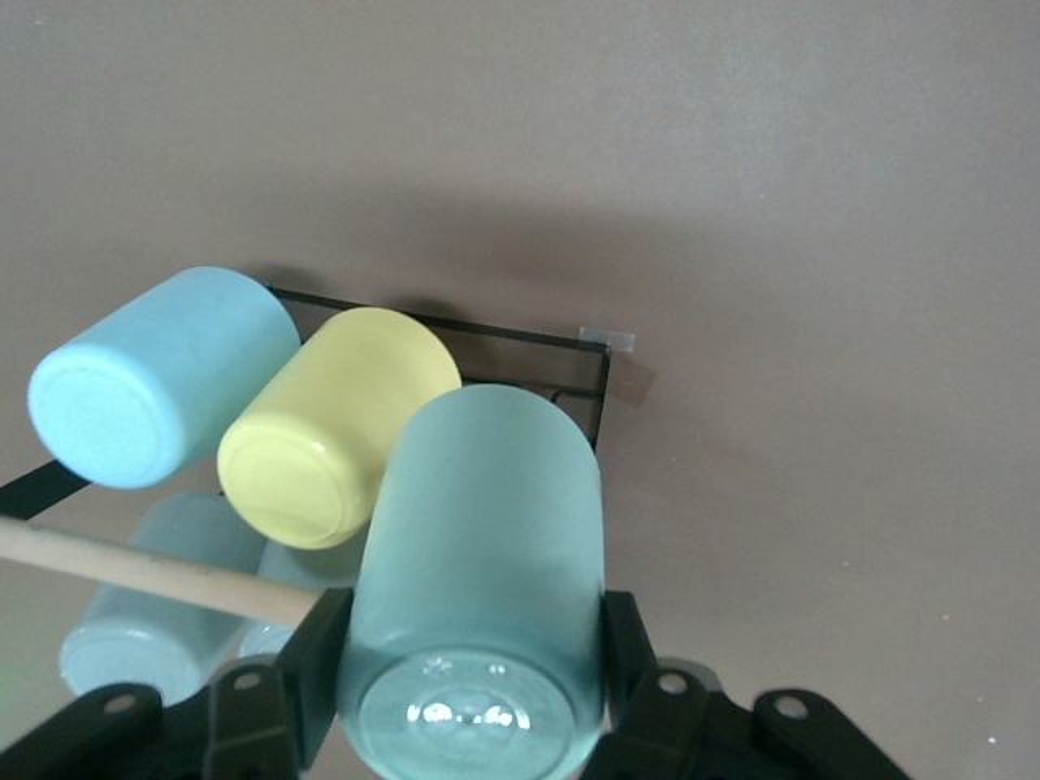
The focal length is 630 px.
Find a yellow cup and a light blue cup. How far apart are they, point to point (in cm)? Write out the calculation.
Yellow cup: pixel (301, 462), depth ≈ 21.2 cm
Light blue cup: pixel (472, 665), depth ≈ 11.9 cm
Gap in the image plane ≈ 7.1 cm
Depth gap = 21.2 − 11.9 = 9.3 cm
Distance = √(gap in the image plane² + depth gap²) = √(7.1² + 9.3²) = 11.7 cm
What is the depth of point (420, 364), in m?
0.26
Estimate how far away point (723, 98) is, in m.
0.30
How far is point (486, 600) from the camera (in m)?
0.12
